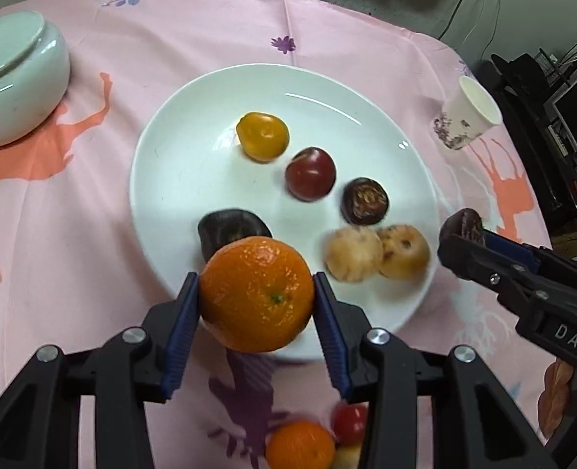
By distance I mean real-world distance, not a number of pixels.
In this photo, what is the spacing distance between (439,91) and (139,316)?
0.474 meters

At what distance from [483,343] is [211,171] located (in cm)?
32.3

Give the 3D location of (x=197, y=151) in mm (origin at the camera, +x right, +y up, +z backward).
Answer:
(-72, 66, -225)

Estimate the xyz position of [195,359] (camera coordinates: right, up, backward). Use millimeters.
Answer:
(-58, -83, -179)

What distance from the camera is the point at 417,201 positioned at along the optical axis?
10.44 inches

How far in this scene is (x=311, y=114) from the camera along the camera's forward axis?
27.4 cm

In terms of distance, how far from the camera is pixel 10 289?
143 millimetres

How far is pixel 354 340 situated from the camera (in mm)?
81

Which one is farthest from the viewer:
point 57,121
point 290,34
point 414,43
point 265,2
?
point 414,43

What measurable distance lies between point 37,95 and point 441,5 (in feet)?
3.860

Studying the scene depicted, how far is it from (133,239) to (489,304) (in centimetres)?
35.7

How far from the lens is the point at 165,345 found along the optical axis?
0.073 meters

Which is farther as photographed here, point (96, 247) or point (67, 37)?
point (67, 37)

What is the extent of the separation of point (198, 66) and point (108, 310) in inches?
9.29

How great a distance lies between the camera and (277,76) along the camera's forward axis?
26.0 cm

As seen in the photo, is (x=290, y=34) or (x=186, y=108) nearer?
(x=186, y=108)

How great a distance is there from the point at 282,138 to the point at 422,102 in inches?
10.13

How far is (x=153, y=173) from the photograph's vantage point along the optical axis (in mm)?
193

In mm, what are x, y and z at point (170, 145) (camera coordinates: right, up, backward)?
(-89, 67, -209)

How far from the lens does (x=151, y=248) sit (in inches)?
6.58

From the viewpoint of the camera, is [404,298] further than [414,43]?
No

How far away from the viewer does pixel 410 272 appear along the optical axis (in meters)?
0.219

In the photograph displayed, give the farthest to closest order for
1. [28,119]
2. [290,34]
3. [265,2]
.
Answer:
[265,2], [290,34], [28,119]
